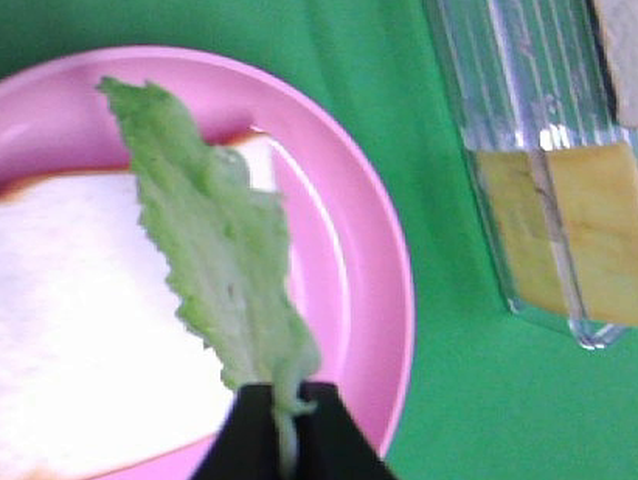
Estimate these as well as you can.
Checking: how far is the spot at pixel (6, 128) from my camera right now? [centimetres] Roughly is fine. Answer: 24
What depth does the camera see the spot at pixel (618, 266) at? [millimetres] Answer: 316
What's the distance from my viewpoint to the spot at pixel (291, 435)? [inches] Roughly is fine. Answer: 4
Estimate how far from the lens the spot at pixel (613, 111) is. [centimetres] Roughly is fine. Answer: 41
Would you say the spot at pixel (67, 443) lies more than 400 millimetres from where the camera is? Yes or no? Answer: No
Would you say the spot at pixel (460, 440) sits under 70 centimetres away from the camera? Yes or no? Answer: Yes
